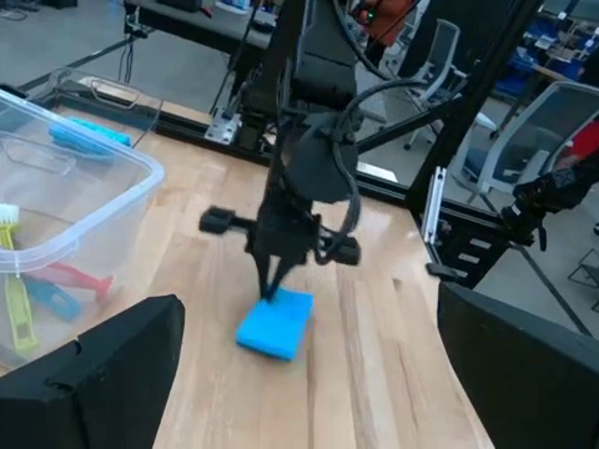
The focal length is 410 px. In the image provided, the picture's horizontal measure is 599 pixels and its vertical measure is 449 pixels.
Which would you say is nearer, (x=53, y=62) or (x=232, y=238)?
(x=232, y=238)

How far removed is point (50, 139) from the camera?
0.393 m

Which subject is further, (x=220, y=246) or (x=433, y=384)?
(x=220, y=246)

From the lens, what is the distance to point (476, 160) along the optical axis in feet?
8.168

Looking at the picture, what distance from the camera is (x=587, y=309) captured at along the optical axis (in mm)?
2495

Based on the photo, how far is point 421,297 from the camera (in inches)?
24.03

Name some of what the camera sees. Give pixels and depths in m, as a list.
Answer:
- brushes (15, 293): 0.261 m

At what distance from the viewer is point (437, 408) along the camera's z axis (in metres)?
0.448

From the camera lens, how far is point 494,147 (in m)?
2.410

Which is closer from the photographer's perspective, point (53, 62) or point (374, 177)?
point (374, 177)

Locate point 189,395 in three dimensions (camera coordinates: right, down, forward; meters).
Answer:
(-0.101, 0.156, 0.359)

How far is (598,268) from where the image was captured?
2724mm

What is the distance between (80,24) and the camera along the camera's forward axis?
395.0 cm

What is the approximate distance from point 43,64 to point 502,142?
321.3 cm

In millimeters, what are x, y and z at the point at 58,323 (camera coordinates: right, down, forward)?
(-212, 87, 337)

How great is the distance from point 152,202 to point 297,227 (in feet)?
0.914

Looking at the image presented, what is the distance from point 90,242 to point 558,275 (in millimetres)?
3072

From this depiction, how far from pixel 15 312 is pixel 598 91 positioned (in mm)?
2571
